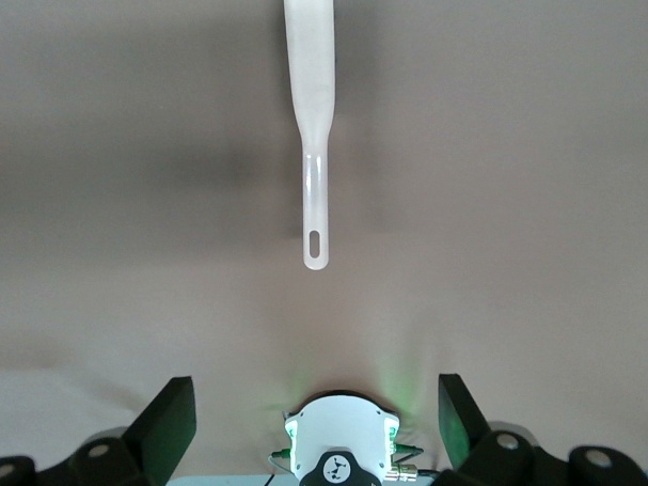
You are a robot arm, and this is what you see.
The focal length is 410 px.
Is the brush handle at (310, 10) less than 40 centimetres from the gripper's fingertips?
Yes
